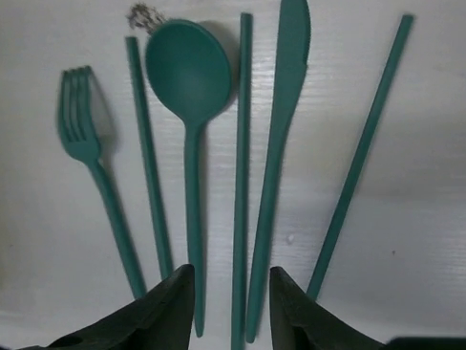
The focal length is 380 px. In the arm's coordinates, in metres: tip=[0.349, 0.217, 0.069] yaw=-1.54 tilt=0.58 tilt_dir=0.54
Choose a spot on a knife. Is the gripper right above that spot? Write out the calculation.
Knife: pixel (295, 21)
Going straight down, the gripper lands at: (265, 228)
Error right in the picture ~ 0.012 m
Error up in the picture ~ 0.096 m
Picture right, in the arm's axes = (cos(yaw), sin(yaw)) = (cos(-1.54), sin(-1.54)) = (0.031, -1.000)
Picture up, in the arm's axes = (-sin(yaw), cos(yaw)) = (1.000, 0.031)
Move = error right * picture right + error up * picture up = 0.012 * (0.031, -1.000) + 0.096 * (1.000, 0.031) = (0.096, -0.009) m
New position = tip + move = (0.349, 0.217) + (0.096, -0.009) = (0.445, 0.208) m
Length of the move = sqrt(0.096**2 + (-0.009)**2) = 0.096 m
Lined up (within 0.02 m)? 0.096 >= 0.02, so no
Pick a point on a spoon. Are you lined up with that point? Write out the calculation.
Spoon: pixel (186, 59)
Going straight down, the gripper lands at: (265, 228)
Error right in the picture ~ -0.034 m
Error up in the picture ~ 0.081 m
Picture right, in the arm's axes = (cos(yaw), sin(yaw)) = (cos(-1.54), sin(-1.54)) = (0.031, -1.000)
Picture up, in the arm's axes = (-sin(yaw), cos(yaw)) = (1.000, 0.031)
Move = error right * picture right + error up * picture up = -0.034 * (0.031, -1.000) + 0.081 * (1.000, 0.031) = (0.080, 0.037) m
New position = tip + move = (0.349, 0.217) + (0.080, 0.037) = (0.429, 0.254) m
Length of the move = sqrt(0.080**2 + 0.037**2) = 0.088 m
Lined up (within 0.02 m)? 0.088 >= 0.02, so no
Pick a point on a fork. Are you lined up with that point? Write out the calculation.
Fork: pixel (80, 142)
Going straight down, the gripper lands at: (265, 228)
Error right in the picture ~ -0.098 m
Error up in the picture ~ 0.042 m
Picture right, in the arm's axes = (cos(yaw), sin(yaw)) = (cos(-1.54), sin(-1.54)) = (0.031, -1.000)
Picture up, in the arm's axes = (-sin(yaw), cos(yaw)) = (1.000, 0.031)
Move = error right * picture right + error up * picture up = -0.098 * (0.031, -1.000) + 0.042 * (1.000, 0.031) = (0.039, 0.099) m
New position = tip + move = (0.349, 0.217) + (0.039, 0.099) = (0.388, 0.316) m
Length of the move = sqrt(0.039**2 + 0.099**2) = 0.106 m
Lined up (within 0.02 m)? 0.106 >= 0.02, so no
